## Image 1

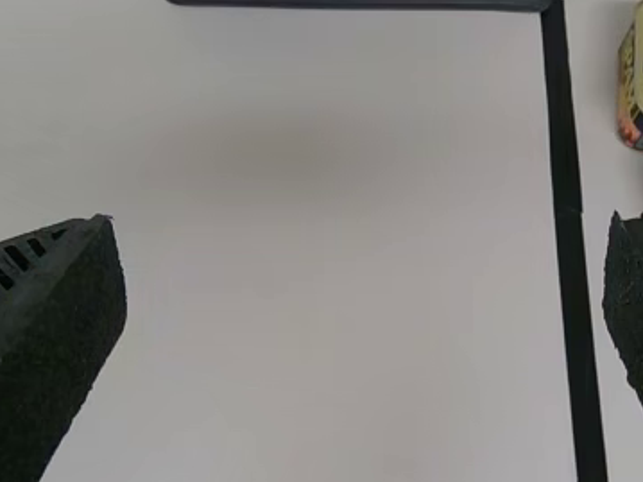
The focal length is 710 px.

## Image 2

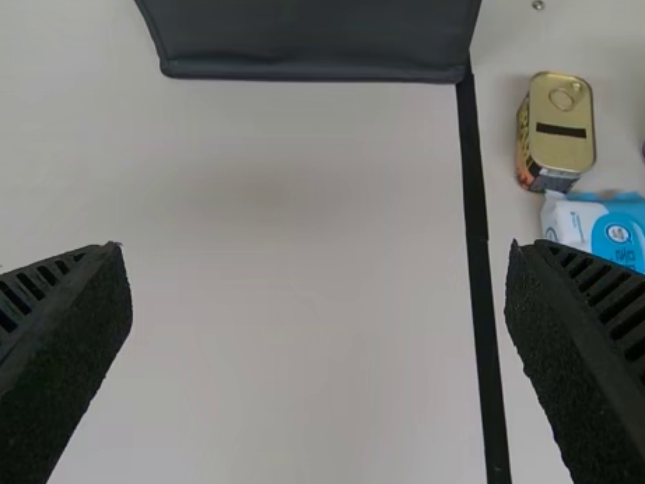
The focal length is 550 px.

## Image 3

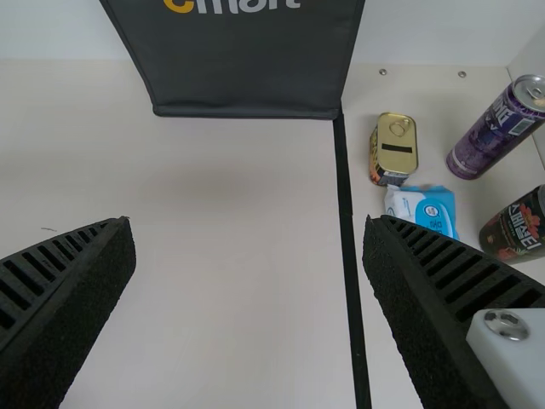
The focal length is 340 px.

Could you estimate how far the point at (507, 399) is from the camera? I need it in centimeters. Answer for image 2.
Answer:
41.6
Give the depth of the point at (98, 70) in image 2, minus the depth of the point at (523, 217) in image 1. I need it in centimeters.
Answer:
9.4
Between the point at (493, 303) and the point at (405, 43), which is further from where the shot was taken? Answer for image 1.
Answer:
point at (405, 43)
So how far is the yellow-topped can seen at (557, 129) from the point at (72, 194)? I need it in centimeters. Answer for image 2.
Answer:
42.9
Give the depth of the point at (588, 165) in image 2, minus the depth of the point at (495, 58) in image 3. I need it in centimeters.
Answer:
-15.8
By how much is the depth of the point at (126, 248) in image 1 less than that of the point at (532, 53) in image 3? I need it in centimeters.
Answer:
8.1
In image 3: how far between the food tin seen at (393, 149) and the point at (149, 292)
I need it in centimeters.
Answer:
38.0
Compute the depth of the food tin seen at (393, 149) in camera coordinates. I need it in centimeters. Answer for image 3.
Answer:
46.9
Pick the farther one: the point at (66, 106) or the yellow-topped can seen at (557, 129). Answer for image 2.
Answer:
point at (66, 106)
